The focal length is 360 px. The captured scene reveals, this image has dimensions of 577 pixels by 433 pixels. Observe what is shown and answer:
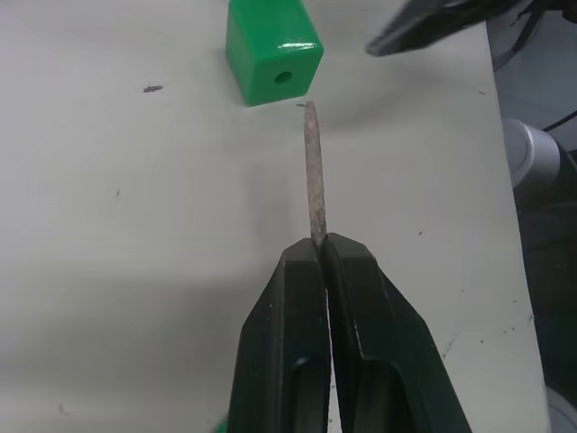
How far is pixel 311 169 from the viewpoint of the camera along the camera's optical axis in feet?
0.36

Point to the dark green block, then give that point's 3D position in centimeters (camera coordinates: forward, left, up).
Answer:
(273, 52), at (12.1, 0.5, 5.6)

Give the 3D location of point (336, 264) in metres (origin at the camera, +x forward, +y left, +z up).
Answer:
(0.077, -0.011, -0.010)

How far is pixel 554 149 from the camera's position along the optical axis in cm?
30.3

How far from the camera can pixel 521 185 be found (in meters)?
0.30

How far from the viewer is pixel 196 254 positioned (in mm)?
119

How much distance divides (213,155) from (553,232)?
27.2cm

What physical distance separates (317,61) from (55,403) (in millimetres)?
138

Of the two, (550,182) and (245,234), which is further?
(550,182)

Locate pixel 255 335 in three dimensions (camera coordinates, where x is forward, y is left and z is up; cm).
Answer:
(6.5, 0.6, -2.2)

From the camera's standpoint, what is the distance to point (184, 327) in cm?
11.2

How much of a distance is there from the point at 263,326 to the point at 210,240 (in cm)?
6.1

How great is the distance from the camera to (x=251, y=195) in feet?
0.43

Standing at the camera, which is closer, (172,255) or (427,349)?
(427,349)

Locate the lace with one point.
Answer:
(312,171)

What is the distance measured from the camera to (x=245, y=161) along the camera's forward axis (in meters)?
0.14

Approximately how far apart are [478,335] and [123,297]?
127 mm

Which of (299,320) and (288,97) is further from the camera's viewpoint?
(288,97)

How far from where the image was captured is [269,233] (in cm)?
12.8
